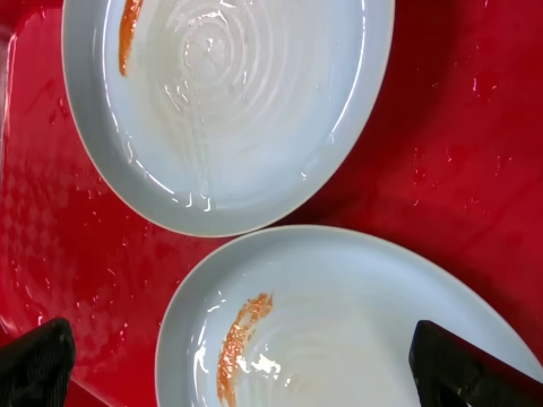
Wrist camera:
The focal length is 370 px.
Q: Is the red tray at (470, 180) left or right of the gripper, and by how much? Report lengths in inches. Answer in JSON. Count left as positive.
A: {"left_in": -3.6}
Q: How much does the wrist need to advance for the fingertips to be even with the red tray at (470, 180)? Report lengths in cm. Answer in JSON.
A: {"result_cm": 6.7}
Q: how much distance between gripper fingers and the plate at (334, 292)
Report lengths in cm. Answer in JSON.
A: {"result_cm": 9.0}
